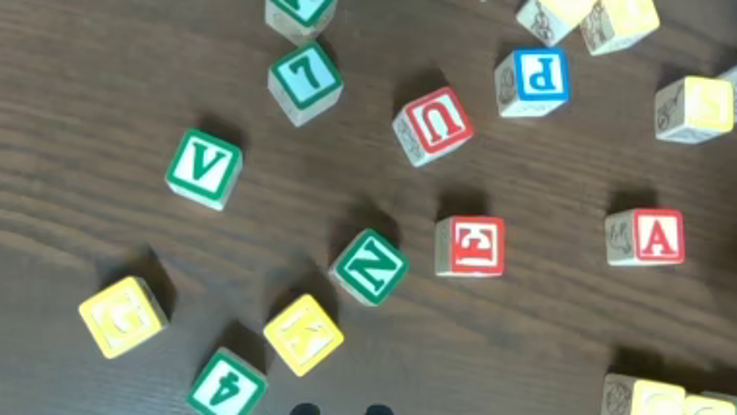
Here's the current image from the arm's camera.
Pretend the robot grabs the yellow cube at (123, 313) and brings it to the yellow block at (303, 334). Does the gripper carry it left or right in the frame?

right

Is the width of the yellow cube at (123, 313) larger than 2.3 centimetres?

Yes

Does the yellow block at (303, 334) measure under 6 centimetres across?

Yes

